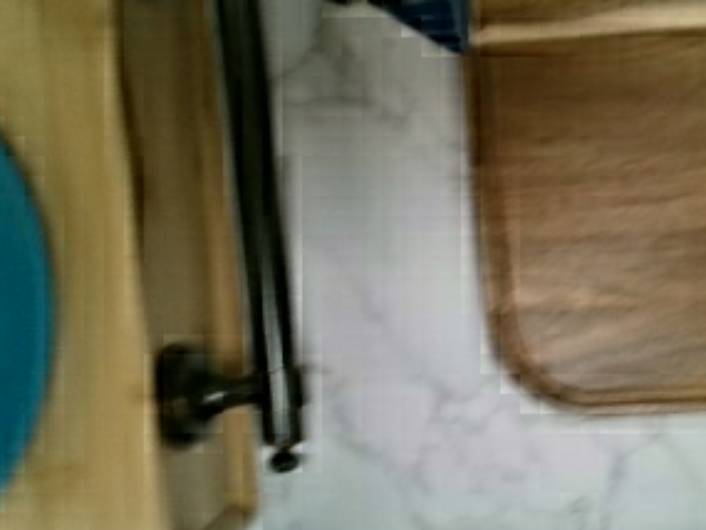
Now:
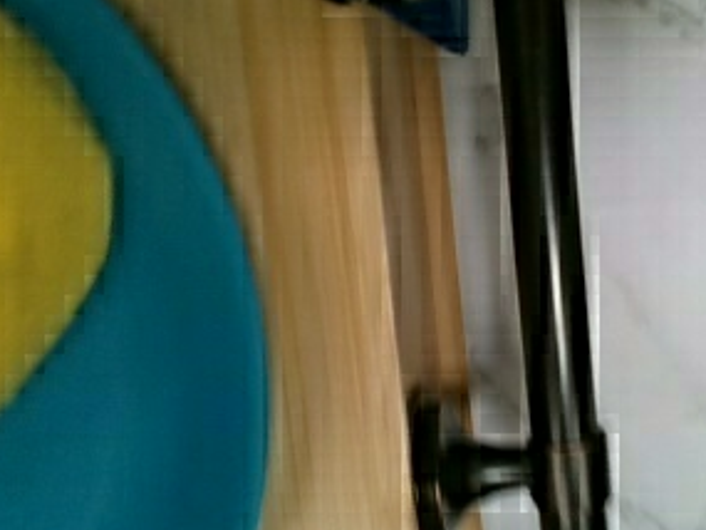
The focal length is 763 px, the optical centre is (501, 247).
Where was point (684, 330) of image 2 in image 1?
[404, 325]
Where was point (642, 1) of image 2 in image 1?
[364, 106]
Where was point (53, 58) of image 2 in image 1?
out of view
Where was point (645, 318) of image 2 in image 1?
[377, 318]
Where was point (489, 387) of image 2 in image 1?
hidden
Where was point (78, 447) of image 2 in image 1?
out of view
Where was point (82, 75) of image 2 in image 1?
out of view
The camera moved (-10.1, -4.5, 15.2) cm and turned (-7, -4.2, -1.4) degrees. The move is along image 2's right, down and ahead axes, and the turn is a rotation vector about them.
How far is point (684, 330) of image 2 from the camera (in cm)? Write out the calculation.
Same point in image 1: (404, 325)
Lens distortion: small
Without the rotation = (404, 325) rotated by (7, 4.2, 1.4) degrees = (460, 230)
Shift in x = 460 − 684 = -224 px
Pixels from centre = 460 − 501 = -41 px
Depth = (focal length × move right − pixels from centre × move ahead) / shift = (763 × (-10.1) − (-41) × 15.2) / (-224) = (-7706.3 − (-623.2)) / (-224) = -7083.1 / (-224) = 31.6 cm
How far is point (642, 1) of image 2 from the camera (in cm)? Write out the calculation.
Same point in image 1: (364, 106)
Lens distortion: small
Without the rotation = (364, 106) rotated by (7, 4.2, 1.4) degrees = (423, 6)
Shift in x = 423 − 642 = -219 px
Pixels from centre = 423 − 501 = -78 px
Depth = (focal length × move right − pixels from centre × move ahead) / shift = (763 × (-10.1) − (-78) × 15.2) / (-219) = (-7706.3 − (-1185.6)) / (-219) = -6520.7 / (-219) = 29.8 cm
